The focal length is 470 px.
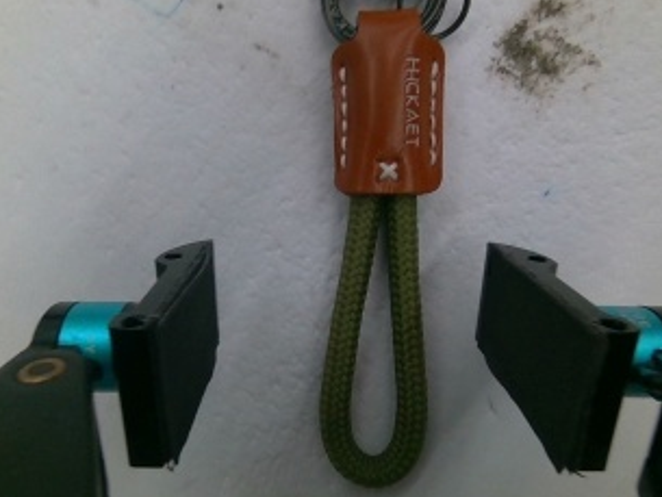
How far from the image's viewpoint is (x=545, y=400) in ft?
0.238

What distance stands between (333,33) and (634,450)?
116 millimetres

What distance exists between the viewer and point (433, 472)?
113mm

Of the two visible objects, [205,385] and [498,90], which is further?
[498,90]

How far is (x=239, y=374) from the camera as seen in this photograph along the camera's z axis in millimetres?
112

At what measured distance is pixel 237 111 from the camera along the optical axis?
0.111 metres

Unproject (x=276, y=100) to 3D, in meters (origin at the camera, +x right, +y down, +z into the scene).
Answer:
(-0.013, -0.035, 0.111)

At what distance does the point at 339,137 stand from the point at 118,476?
9.7 cm

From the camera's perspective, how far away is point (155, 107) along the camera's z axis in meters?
0.111

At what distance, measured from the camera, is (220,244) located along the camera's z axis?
0.366 feet

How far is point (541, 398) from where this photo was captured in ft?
0.242

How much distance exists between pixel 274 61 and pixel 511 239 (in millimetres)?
69

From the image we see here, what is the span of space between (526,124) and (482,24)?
0.025 metres

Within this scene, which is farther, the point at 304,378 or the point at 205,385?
the point at 304,378

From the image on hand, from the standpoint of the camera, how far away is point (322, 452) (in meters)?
0.113

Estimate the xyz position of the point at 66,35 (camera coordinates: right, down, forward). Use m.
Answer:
(-0.065, -0.052, 0.111)

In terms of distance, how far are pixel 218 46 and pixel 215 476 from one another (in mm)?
104

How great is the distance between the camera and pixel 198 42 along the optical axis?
11.0 centimetres

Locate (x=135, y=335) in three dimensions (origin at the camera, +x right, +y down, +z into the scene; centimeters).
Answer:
(-2.7, 1.2, 6.3)

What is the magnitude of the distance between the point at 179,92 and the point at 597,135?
0.321 ft

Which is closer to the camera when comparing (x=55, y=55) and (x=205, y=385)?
(x=205, y=385)
